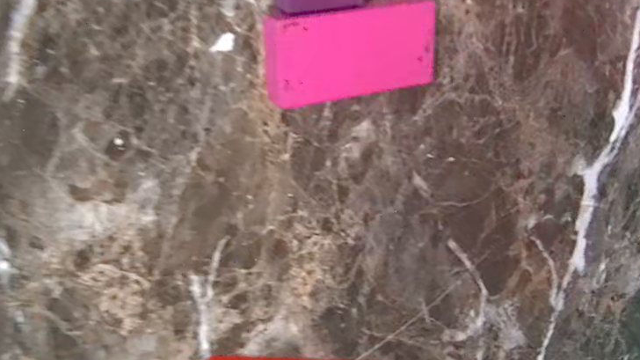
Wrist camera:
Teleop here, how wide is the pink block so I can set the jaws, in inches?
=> Something like 1.1 in.
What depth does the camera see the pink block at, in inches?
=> Roughly 8.1 in from the viewpoint.
